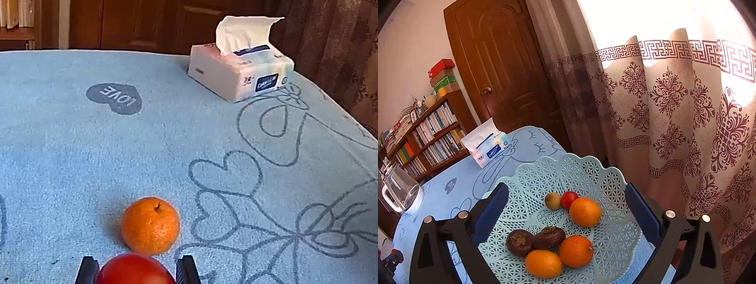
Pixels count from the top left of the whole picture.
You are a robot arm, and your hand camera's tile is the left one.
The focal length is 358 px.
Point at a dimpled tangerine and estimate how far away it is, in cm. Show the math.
Location: (150, 225)
Opposite edges: (120, 226), (180, 226)
Size in the image = 180 - 120 = 60 px
Actual size ≈ 4.0 cm
Depth = focal length · actual size / size in the image = 358 · 4.0 / 60 = 23.9 cm
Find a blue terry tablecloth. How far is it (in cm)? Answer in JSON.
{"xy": [37, 169], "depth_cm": 29.5}
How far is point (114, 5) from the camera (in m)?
1.271
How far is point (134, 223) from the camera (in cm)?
23.2
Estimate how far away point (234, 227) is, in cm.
26.9
